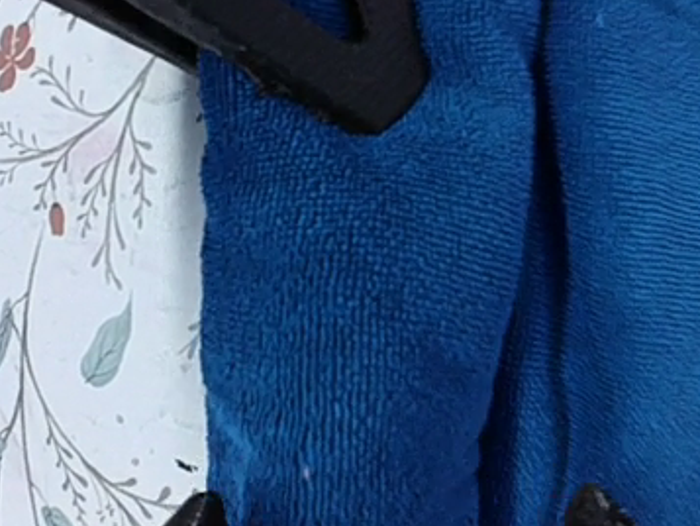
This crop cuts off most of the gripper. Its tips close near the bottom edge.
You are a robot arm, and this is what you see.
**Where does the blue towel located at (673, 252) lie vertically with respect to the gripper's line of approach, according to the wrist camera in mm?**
26 millimeters up

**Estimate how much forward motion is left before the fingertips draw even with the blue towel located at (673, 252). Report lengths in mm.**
36 millimeters

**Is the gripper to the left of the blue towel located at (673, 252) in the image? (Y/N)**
Y

